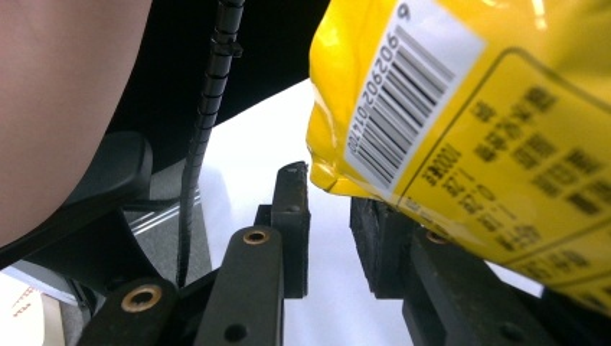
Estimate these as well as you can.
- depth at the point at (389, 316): 20.2cm
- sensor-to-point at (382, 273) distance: 8.3cm
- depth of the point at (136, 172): 24.8cm
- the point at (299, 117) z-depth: 34.9cm
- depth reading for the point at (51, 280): 103.5cm
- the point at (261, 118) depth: 36.7cm
